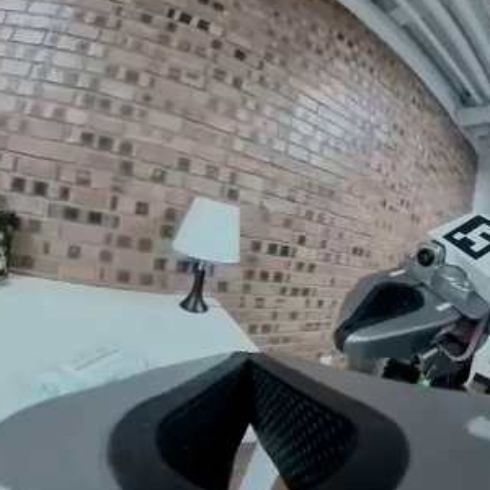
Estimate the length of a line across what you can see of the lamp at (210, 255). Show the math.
Physical size ≈ 17.4 cm
Edge pixels: (183, 255), (239, 255)
Size in pixels = 239 - 183 = 56 px
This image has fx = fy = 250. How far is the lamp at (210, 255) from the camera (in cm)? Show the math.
Distance = focal length × physical size / size in pixels = 250 × 17.4 / 56 = 77.7 cm
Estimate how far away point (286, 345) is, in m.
1.134
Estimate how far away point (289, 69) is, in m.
0.926
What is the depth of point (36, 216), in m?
0.636
